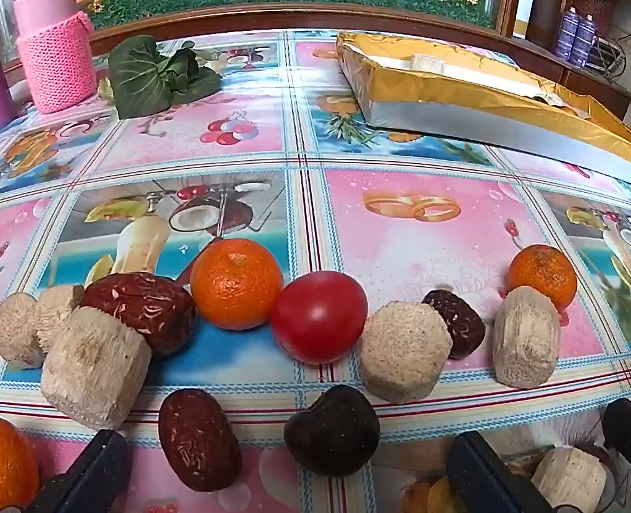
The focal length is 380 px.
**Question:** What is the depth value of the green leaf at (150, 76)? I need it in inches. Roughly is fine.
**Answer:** About 11 inches.

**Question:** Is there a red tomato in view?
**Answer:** Yes.

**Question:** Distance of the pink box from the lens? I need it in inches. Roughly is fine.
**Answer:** Not in view.

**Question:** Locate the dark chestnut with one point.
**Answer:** (332, 430)

